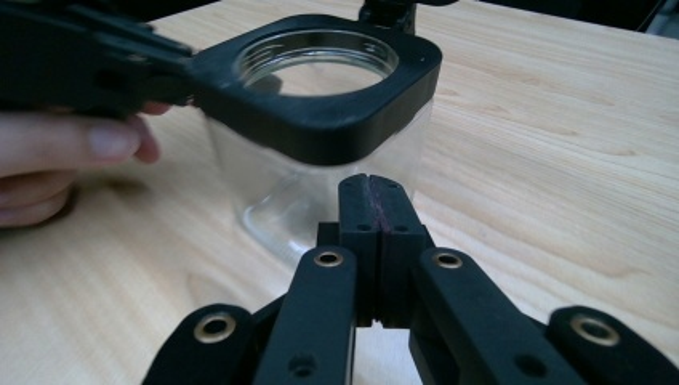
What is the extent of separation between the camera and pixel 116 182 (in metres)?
0.196

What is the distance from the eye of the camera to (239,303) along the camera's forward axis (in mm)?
142

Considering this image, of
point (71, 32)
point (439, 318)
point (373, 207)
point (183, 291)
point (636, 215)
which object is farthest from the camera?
point (636, 215)

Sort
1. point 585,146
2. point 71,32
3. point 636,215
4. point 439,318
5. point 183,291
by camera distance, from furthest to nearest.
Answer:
point 585,146 → point 636,215 → point 183,291 → point 71,32 → point 439,318

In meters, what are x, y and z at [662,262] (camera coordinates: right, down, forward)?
(0.146, 0.032, 0.156)

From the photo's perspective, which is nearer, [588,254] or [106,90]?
[106,90]

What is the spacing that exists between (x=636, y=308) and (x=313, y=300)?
150 mm

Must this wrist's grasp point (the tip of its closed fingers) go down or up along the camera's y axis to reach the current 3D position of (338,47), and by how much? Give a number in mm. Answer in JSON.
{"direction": "up", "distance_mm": 69}

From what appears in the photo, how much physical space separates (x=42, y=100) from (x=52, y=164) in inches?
1.24

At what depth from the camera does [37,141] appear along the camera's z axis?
13.4cm

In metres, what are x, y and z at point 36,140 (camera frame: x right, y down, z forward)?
(-0.117, -0.020, 0.133)

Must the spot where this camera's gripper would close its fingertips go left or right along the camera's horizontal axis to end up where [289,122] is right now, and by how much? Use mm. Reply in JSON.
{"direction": "left", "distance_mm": 23}

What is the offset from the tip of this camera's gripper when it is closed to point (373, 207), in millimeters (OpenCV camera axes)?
(0, -3, -22)

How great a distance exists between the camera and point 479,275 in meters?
0.069

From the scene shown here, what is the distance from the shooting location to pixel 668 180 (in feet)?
0.639

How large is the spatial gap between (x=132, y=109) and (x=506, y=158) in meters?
0.197

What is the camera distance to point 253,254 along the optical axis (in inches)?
6.31

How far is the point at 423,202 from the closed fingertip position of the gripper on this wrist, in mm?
80

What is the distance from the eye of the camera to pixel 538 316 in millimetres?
138

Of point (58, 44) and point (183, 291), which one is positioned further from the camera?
point (183, 291)

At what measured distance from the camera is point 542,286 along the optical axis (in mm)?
147

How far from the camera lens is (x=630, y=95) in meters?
0.264

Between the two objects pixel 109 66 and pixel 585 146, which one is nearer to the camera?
pixel 109 66

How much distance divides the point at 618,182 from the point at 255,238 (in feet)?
0.661

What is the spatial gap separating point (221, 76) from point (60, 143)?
7.2cm

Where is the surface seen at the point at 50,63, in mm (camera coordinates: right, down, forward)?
(-97, -43, 117)
